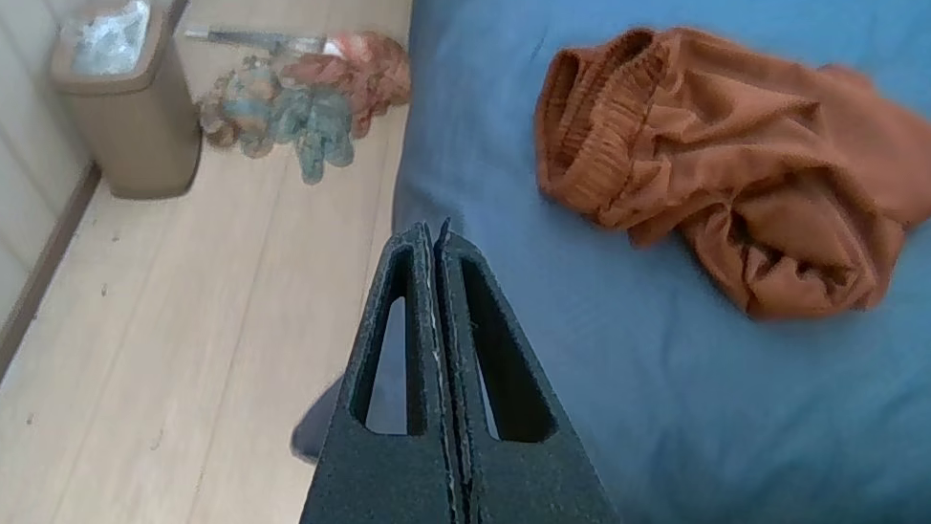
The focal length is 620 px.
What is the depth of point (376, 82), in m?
1.37
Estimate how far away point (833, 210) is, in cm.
39.1
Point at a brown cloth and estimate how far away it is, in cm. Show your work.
Pixel: (730, 145)
Endpoints: (562, 52), (899, 250)
Span in pixels = √((899 - 562)² + (250 - 52)²) = 391 px
True span ≈ 26.2 cm
Distance from the camera = focal length × true span / span in pixels = 620 × 26.2 / 391 = 41.5 cm
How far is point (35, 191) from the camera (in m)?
1.10
